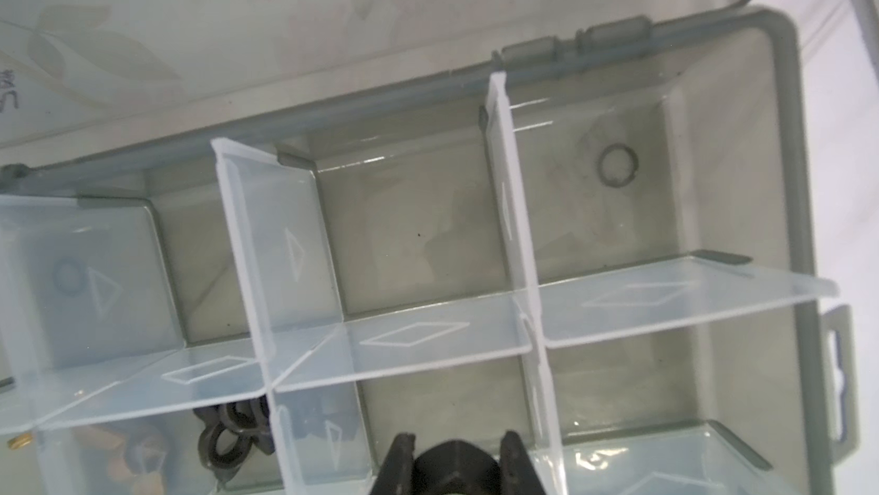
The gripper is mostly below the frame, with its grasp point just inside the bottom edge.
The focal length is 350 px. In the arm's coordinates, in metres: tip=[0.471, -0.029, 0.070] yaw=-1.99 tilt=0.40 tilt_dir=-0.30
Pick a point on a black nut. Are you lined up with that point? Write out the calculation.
Black nut: pixel (456, 473)
Where the gripper would land: (457, 459)
Gap right in the picture ≈ 0.000 m
Gap up in the picture ≈ 0.004 m
Picture right, in the arm's axes = (cos(yaw), sin(yaw)) = (cos(-1.99), sin(-1.99)) = (-0.407, -0.913)
Picture up, in the arm's axes = (-sin(yaw), cos(yaw)) = (0.913, -0.407)
Move = gap right × picture right + gap up × picture up = 0.000 × (-0.407, -0.913) + 0.004 × (0.913, -0.407) = (0.004, -0.002) m
New position = tip + move = (0.471, -0.029) + (0.004, -0.002) = (0.475, -0.031) m
Length of the move = √(0.004² + (-0.002)²) = 0.004 m
Lined up (within 0.02 m)? 0.004 < 0.02, so yes
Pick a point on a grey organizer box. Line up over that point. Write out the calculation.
Grey organizer box: pixel (435, 274)
Where the gripper would land: (457, 459)
Gap right in the picture ≈ -0.012 m
Gap up in the picture ≈ 0.041 m
Picture right, in the arm's axes = (cos(yaw), sin(yaw)) = (cos(-1.99), sin(-1.99)) = (-0.407, -0.913)
Picture up, in the arm's axes = (-sin(yaw), cos(yaw)) = (0.913, -0.407)
Move = gap right × picture right + gap up × picture up = -0.012 × (-0.407, -0.913) + 0.041 × (0.913, -0.407) = (0.042, -0.006) m
New position = tip + move = (0.471, -0.029) + (0.042, -0.006) = (0.513, -0.035) m
Length of the move = √(0.042² + (-0.006)²) = 0.042 m
Already lined up (within 0.02 m)? 0.042 ≥ 0.02, so no
